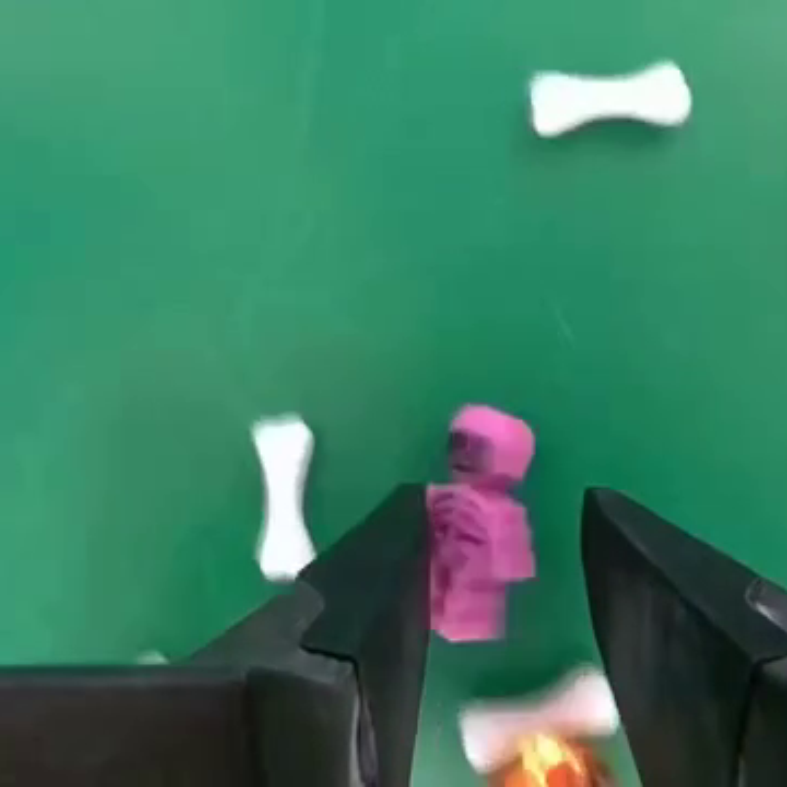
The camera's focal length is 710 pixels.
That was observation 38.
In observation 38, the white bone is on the right.
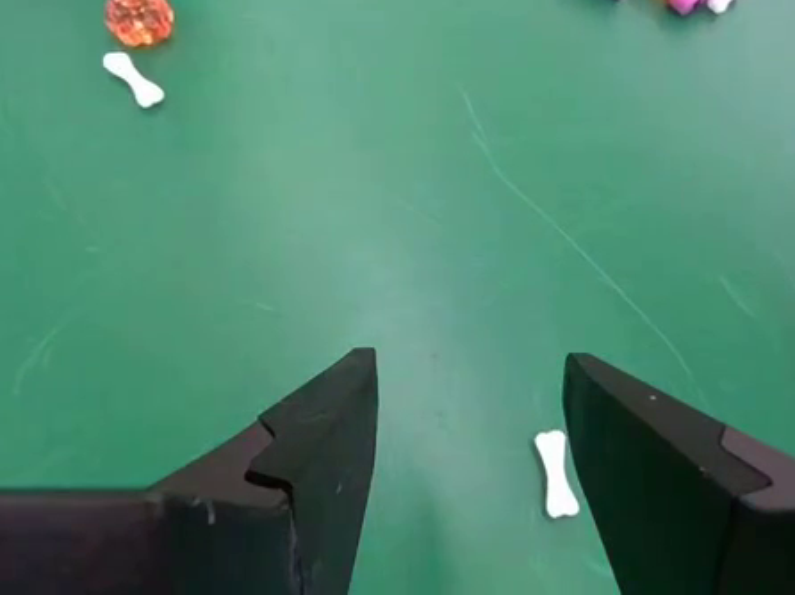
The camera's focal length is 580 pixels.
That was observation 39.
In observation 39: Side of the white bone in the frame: right.
